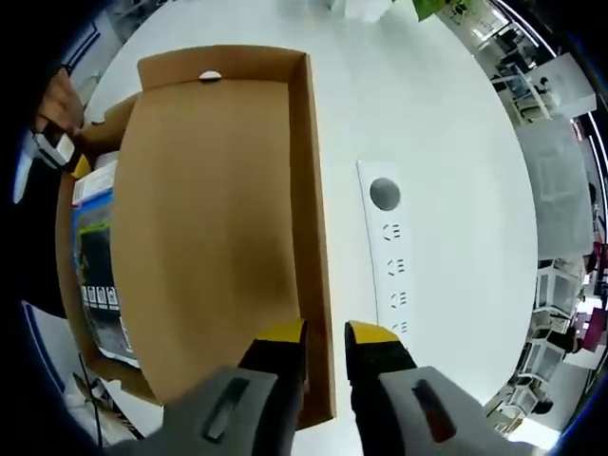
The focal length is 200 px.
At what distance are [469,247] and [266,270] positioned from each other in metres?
0.299

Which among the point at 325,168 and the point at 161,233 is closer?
the point at 161,233

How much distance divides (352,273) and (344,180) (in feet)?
0.336

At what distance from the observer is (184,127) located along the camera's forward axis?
4.76 inches

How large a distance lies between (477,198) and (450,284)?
15.7 cm

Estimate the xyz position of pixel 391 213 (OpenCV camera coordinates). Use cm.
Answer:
(8.9, -2.2, 22.5)

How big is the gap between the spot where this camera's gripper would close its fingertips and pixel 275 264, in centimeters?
5.5

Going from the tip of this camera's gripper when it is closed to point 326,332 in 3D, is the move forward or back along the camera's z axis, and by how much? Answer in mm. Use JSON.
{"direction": "back", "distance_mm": 27}

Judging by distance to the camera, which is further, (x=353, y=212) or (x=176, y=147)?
(x=353, y=212)

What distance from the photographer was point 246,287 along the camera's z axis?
0.445ft

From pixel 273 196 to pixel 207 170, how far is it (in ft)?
0.183

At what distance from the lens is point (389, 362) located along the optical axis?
0.067 metres

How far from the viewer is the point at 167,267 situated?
0.115 metres

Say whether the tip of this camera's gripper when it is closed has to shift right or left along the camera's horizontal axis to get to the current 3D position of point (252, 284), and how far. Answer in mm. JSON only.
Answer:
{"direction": "left", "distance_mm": 59}

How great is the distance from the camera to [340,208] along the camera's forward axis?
0.215 meters

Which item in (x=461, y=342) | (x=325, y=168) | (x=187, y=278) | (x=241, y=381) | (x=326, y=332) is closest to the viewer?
(x=241, y=381)

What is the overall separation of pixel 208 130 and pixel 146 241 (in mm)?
99

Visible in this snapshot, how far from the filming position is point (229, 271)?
5.20 inches

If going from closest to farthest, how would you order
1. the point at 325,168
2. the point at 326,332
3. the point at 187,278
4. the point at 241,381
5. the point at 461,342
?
the point at 241,381, the point at 326,332, the point at 187,278, the point at 325,168, the point at 461,342

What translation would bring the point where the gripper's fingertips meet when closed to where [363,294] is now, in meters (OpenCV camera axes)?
(0.041, 0.015, 0.088)

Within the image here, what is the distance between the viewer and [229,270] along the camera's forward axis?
0.132 metres

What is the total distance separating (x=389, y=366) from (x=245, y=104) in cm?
20.1

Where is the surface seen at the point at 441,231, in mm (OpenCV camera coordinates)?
(171, -1, 238)

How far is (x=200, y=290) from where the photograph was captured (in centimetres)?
12.4

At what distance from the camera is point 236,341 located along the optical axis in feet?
0.427

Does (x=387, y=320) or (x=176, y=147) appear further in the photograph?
(x=387, y=320)

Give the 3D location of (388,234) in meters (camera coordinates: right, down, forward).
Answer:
(0.083, 0.002, 0.223)
